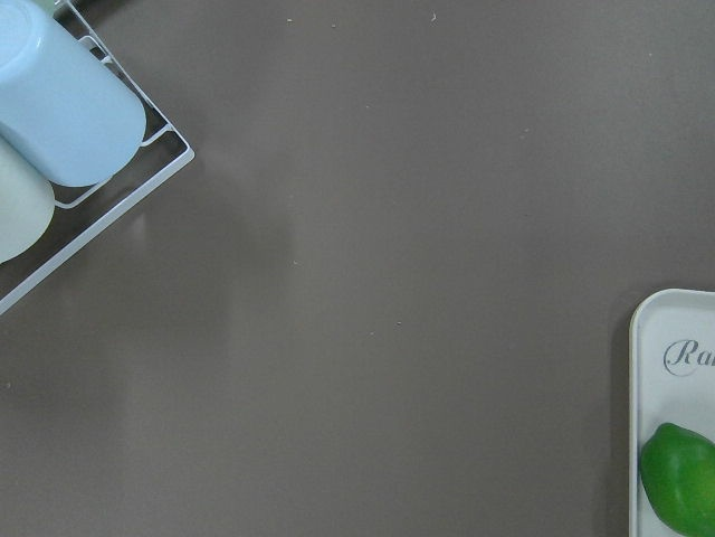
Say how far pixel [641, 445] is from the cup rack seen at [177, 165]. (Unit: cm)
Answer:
Pixel [641, 445] and the cup rack seen at [177, 165] are 39.8 cm apart.
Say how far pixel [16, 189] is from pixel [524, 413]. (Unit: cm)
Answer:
Pixel [16, 189] and pixel [524, 413] are 35.7 cm apart.
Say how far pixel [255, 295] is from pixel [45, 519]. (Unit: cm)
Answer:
Pixel [255, 295] and pixel [45, 519] are 21.1 cm apart.
